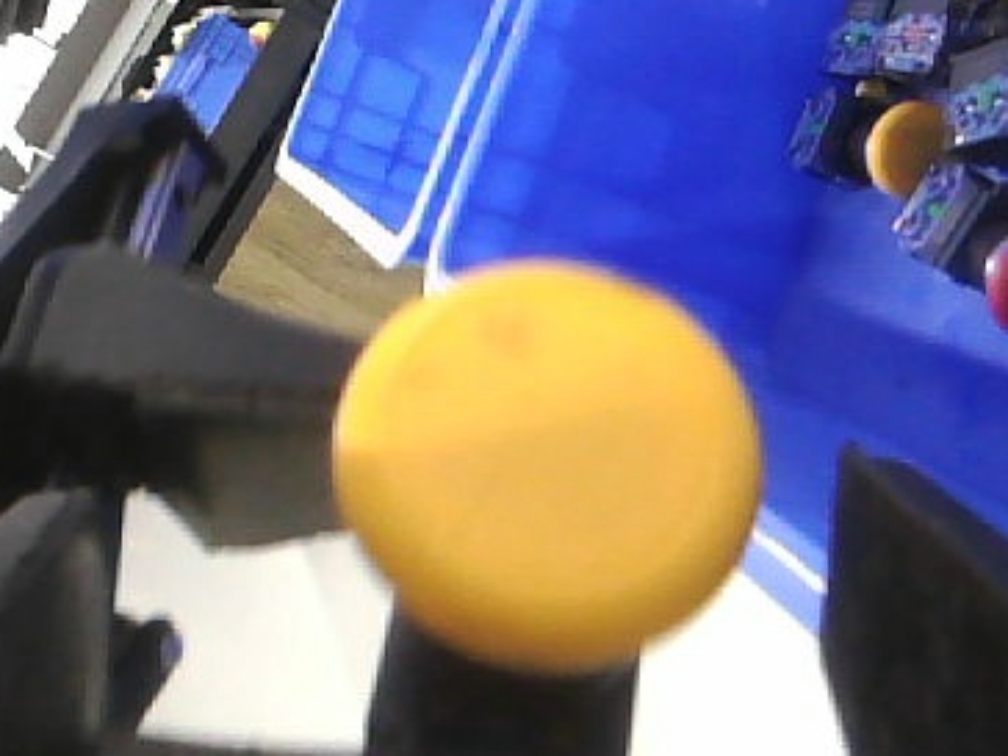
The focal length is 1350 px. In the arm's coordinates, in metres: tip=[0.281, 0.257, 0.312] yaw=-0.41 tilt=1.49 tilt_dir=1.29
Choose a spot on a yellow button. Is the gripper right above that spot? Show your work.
Yellow button: pixel (546, 436)
Going straight down, the gripper lands at: (464, 575)
Gap right in the image ≈ 0.012 m
Gap up in the image ≈ 0.006 m
Image right, in the arm's axes = (cos(yaw), sin(yaw)) = (cos(-0.41), sin(-0.41)) = (0.917, -0.399)
Image up, in the arm's axes = (-sin(yaw), cos(yaw)) = (0.399, 0.917)
Move = gap right × image right + gap up × image up = 0.012 × (0.917, -0.399) + 0.006 × (0.399, 0.917) = (0.013, 0.001) m
New position = tip + move = (0.281, 0.257) + (0.013, 0.001) = (0.294, 0.258) m
Distance to move = √(0.013² + 0.001²) = 0.013 m
Lined up (within 0.02 m)? 0.013 < 0.02, so yes
